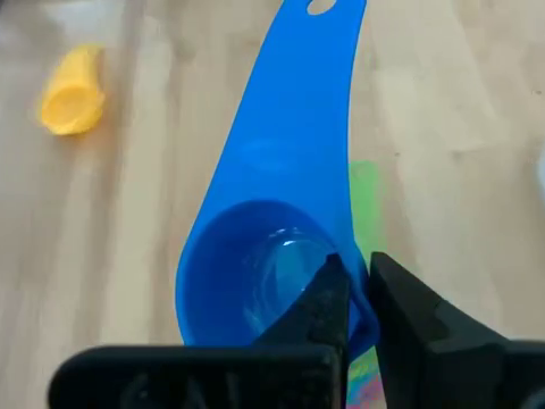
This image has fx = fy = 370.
width across the yellow cup at (70, 107) - 5 cm
closer to viewer the top mid blue cup at (273, 223) vs the yellow cup at (70, 107) - The top mid blue cup
distance between the top mid blue cup at (273, 223) and the yellow cup at (70, 107) - 31 cm
